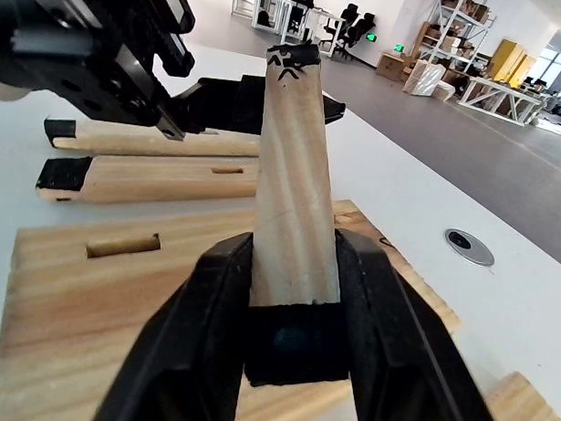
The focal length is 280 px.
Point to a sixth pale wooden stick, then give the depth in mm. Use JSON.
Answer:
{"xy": [295, 173], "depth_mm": 105}

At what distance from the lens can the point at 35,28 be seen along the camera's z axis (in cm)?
10.1

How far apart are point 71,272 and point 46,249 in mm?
23

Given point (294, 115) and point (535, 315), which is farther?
point (535, 315)

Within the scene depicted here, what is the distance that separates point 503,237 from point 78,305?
17.56 inches

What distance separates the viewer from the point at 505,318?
9.55 inches

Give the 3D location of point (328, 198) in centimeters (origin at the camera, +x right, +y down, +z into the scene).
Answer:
(1.8, -0.4, 10.0)

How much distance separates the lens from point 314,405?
129 millimetres

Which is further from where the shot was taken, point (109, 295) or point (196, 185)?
point (196, 185)

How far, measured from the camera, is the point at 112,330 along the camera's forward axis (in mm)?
133

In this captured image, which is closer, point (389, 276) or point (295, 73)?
point (389, 276)

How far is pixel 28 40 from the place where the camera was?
0.326ft

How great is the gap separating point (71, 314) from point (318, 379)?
4.94 inches

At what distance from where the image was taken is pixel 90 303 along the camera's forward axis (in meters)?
0.14

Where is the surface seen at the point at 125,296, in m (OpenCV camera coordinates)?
(-0.083, 0.046, 0.148)

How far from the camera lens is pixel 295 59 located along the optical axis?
130 millimetres

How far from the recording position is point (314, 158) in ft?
0.35

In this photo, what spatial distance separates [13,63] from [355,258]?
0.471 ft
